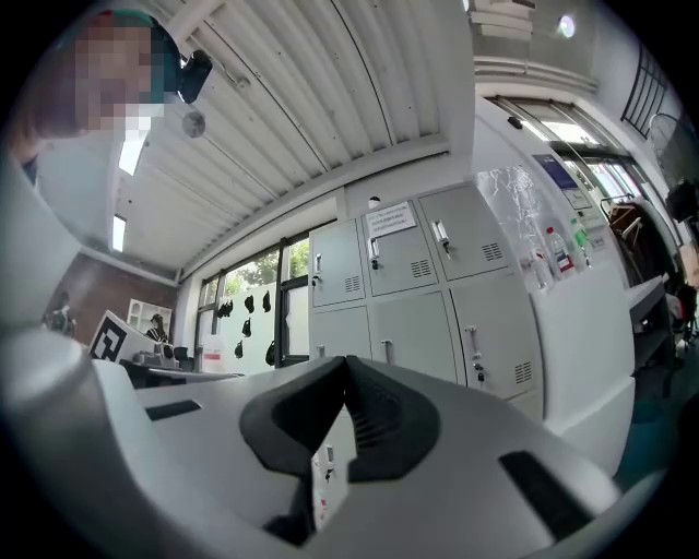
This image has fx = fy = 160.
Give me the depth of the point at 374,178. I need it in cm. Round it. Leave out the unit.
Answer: 148
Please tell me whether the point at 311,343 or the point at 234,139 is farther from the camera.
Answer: point at 234,139
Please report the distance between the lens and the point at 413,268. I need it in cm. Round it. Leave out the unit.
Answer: 63
